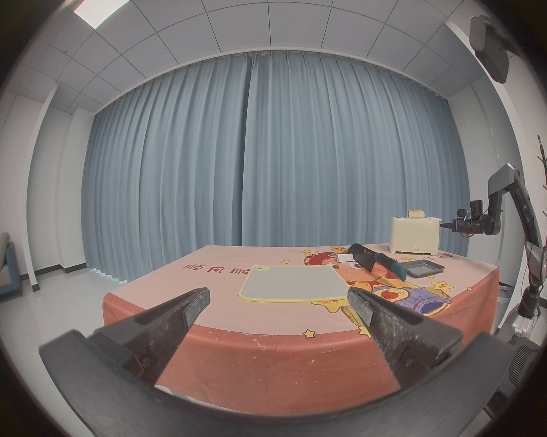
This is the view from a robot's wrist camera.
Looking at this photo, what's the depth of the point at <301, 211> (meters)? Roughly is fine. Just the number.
1.2
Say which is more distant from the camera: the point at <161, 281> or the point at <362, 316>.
point at <161, 281>
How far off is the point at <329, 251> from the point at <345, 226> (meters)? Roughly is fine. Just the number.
0.7
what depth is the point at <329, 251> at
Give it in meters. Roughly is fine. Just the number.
0.7
